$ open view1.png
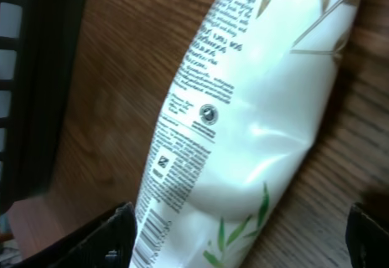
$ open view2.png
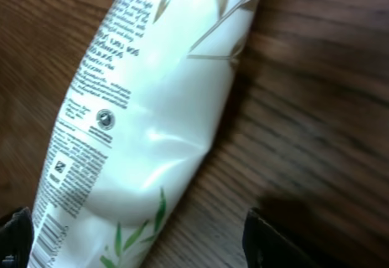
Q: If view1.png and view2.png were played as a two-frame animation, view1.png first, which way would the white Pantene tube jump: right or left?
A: Left
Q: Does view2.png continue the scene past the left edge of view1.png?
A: No
